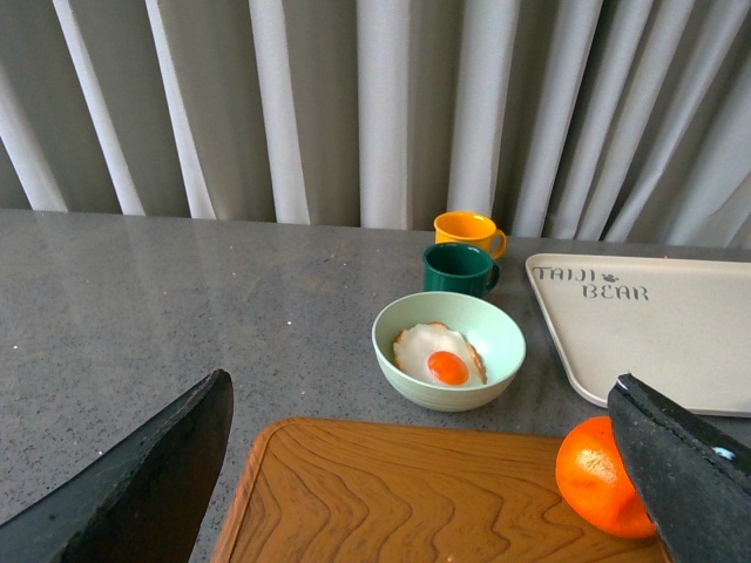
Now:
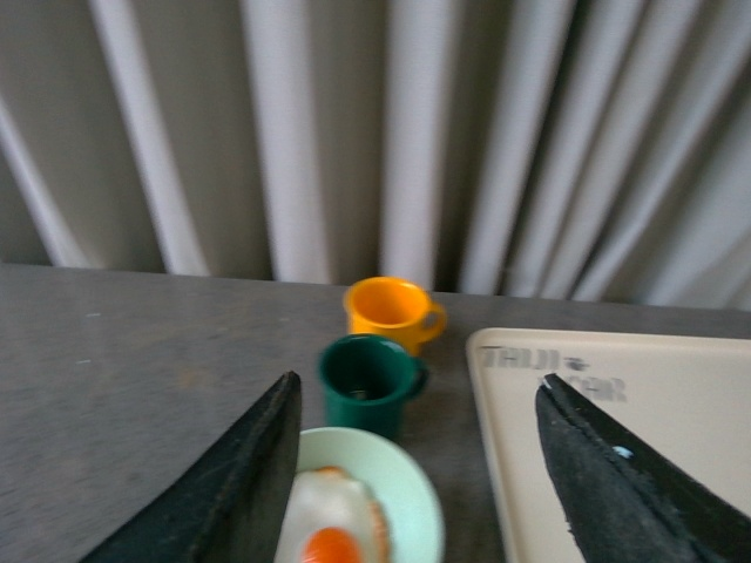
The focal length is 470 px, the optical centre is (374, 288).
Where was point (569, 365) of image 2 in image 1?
[603, 278]
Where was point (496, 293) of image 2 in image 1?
[542, 236]
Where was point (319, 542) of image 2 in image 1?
[437, 357]
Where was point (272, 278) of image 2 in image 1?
[358, 228]
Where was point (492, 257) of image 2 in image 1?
[539, 203]
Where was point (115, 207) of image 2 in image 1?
[241, 168]
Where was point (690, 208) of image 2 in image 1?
[700, 159]
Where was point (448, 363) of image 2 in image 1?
[509, 277]
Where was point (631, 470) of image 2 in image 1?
on the gripper
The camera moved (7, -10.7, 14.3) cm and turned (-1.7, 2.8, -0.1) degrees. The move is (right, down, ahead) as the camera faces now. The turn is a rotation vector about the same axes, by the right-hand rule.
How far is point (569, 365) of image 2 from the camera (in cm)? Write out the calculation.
In image 1: (603, 278)
Lens distortion: small
Corrected for the turn = (603, 278) rotated by (1.7, -2.8, 0.1) degrees = (575, 265)
Shift in y = 265 - 365 = -100 px
Pixels from centre = 265 - 288 = -23 px
Depth = (focal length * move down - pixels from centre * move ahead) / shift = (470 * (-10.7) - (-23) * 14.3) / (-100) = (-5029 - (-328.9)) / (-100) = -4700.1 / (-100) = 47.0 cm
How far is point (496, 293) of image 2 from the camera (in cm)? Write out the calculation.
In image 1: (542, 236)
Lens distortion: small
Corrected for the turn = (542, 236) rotated by (1.7, -2.8, 0.1) degrees = (517, 223)
Shift in y = 223 - 293 = -70 px
Pixels from centre = 223 - 288 = -65 px
Depth = (focal length * move down - pixels from centre * move ahead) / shift = (470 * (-10.7) - (-65) * 14.3) / (-70) = (-5029 - (-929.5)) / (-70) = -4099.5 / (-70) = 58.6 cm
